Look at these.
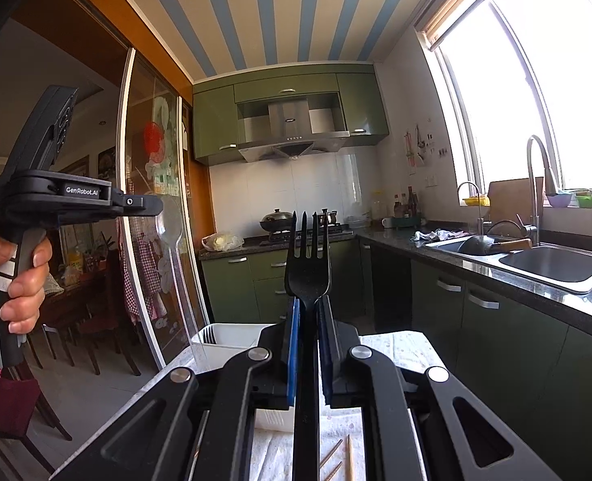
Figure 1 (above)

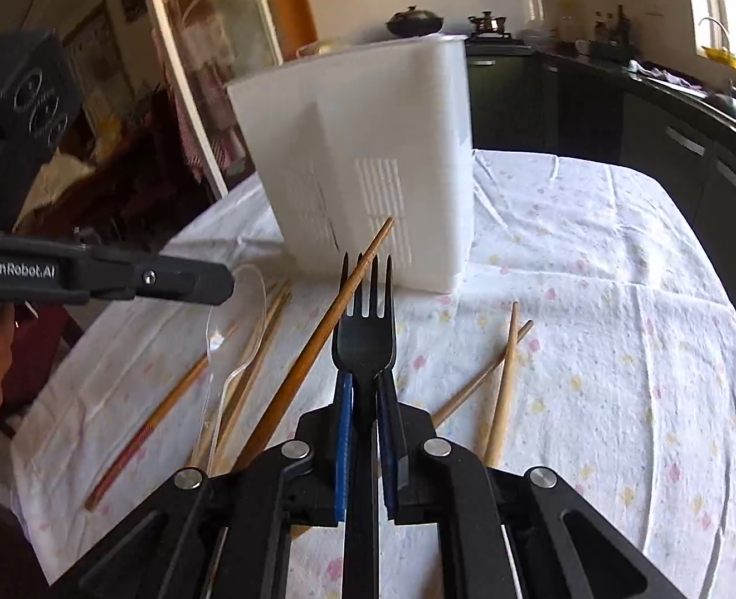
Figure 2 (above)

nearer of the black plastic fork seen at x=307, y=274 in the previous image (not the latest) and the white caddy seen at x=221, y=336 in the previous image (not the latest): black plastic fork
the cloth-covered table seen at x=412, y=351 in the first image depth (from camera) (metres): 0.44
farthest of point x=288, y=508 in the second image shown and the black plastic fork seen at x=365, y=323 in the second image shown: black plastic fork seen at x=365, y=323 in the second image shown
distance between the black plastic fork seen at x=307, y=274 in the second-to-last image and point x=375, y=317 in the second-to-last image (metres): 1.78
